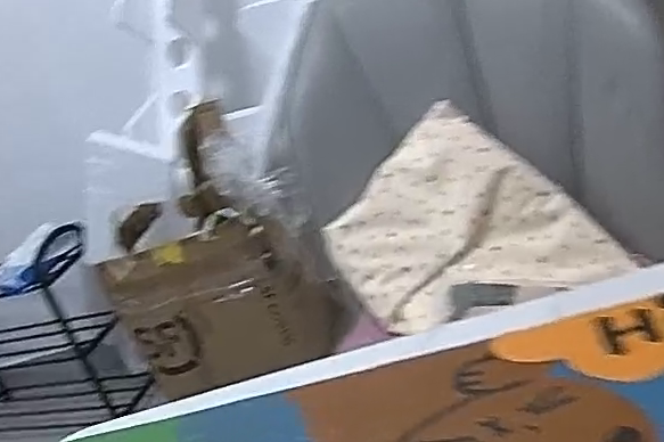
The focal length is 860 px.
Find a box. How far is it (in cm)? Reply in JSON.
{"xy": [223, 304], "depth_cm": 183.0}
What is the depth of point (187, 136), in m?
1.752
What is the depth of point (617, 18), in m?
0.883
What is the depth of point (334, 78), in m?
1.024
